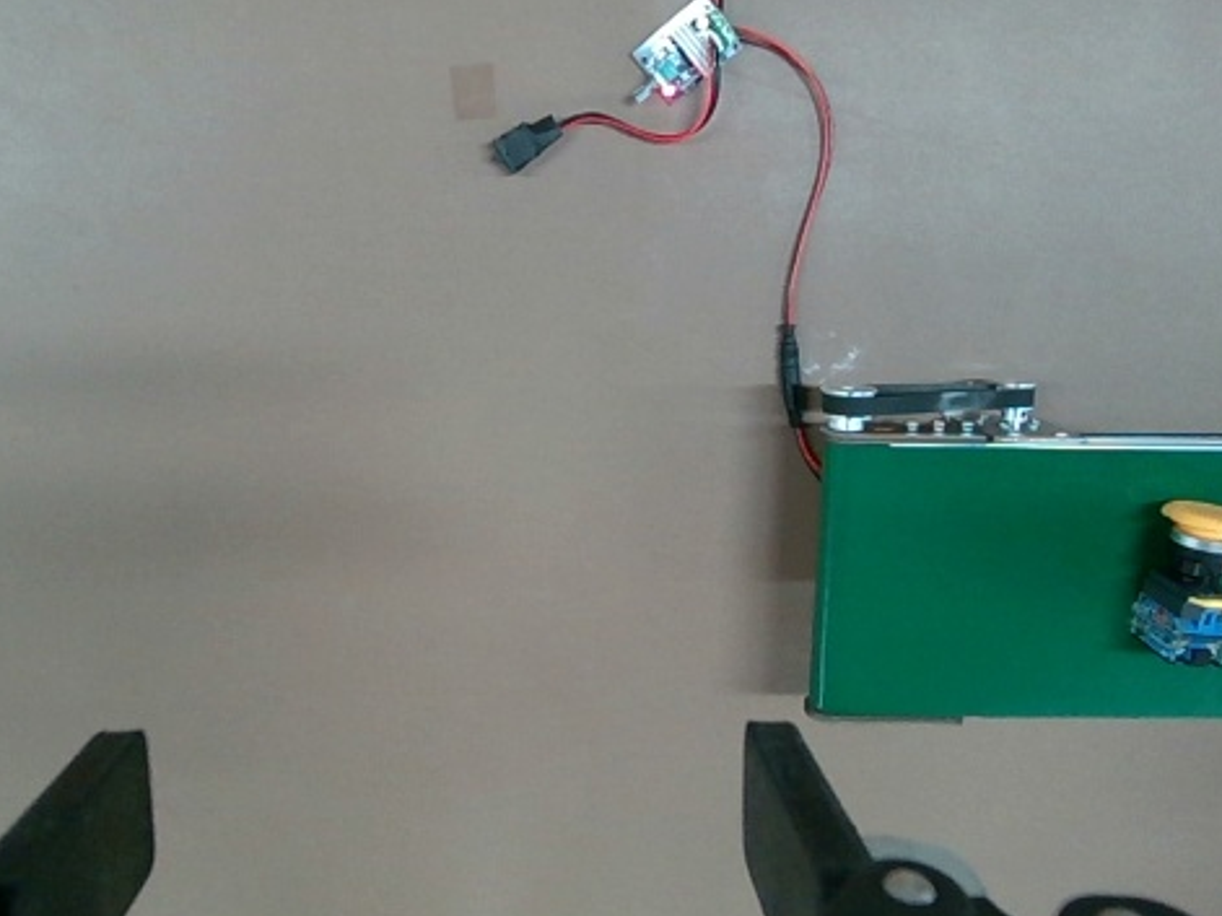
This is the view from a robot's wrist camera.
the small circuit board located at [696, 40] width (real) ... 3.4 cm
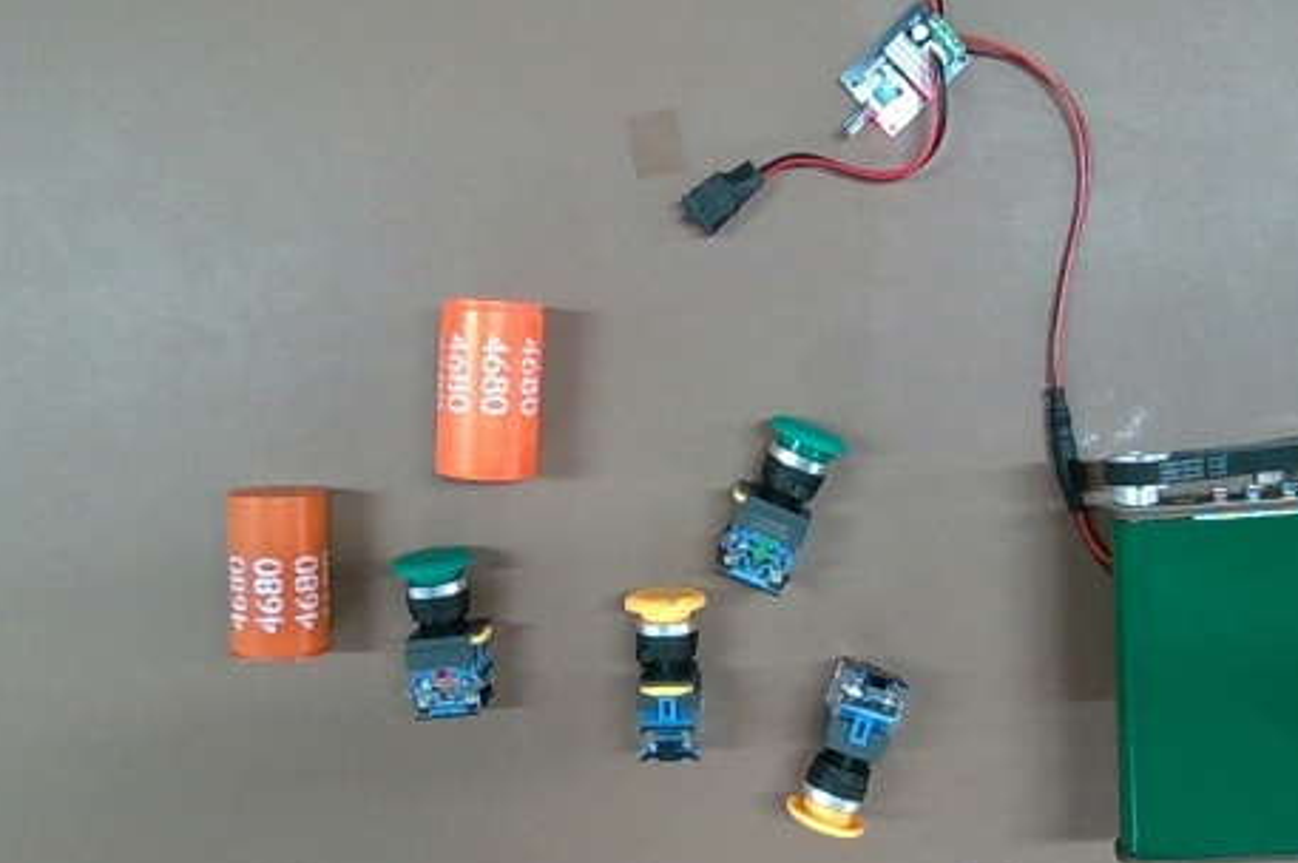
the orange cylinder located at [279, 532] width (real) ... 4.4 cm
